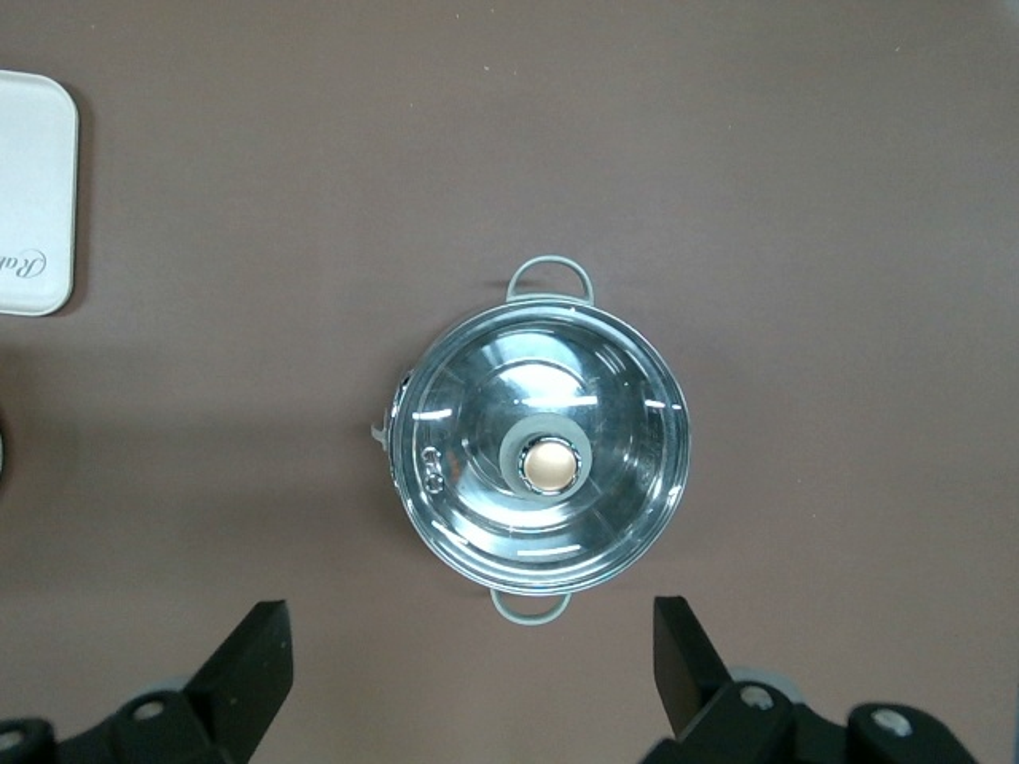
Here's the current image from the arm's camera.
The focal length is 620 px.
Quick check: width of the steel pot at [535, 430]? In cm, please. Approximately 24.5 centimeters.
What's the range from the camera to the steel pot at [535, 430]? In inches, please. Roughly 18.1 inches from the viewpoint.
